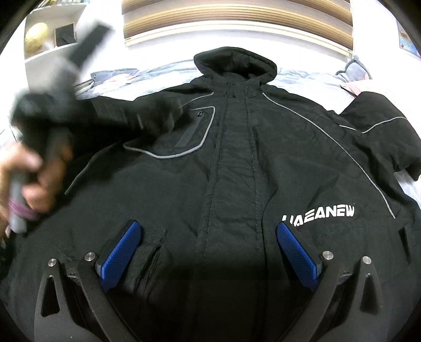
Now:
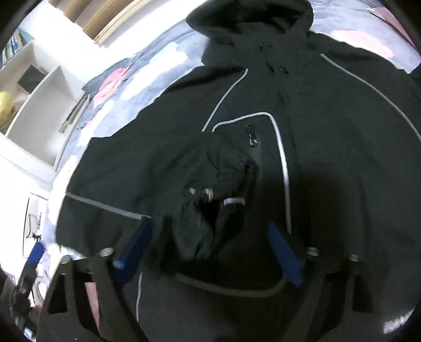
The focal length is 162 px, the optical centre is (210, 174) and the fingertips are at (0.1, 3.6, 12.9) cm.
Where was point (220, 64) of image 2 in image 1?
[200, 85]
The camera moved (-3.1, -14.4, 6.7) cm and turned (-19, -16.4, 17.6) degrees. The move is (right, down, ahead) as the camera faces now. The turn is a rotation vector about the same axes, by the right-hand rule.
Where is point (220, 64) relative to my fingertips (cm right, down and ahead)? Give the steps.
In image 1: (200, 85)
Lens distortion: significant, but it mostly cancels in the depth
With the camera's turn undone = (200, 85) rotated by (19, 16.4, -17.6) degrees = (206, -1)
Disparity in y = -1 − 64 = -65 px
Pixels from centre = -1 − 174 = -175 px
Depth = (focal length × move down − pixels from centre × move ahead) / disparity = (162 × (-14.4) − (-175) × 6.7) / (-65) = (-2332.8 − (-1172.5)) / (-65) = -1160.3 / (-65) = 17.9 cm
Right of the camera ≈ 1.4 cm
Down from the camera ≈ -14.8 cm
Offset = (right, down, depth) − fingertips = (1.4, -14.8, 17.9) − (0.1, 3.6, 12.9) = (1.3, -18.4, 5.0) cm
If I closed now, would that point be between the fingertips? no
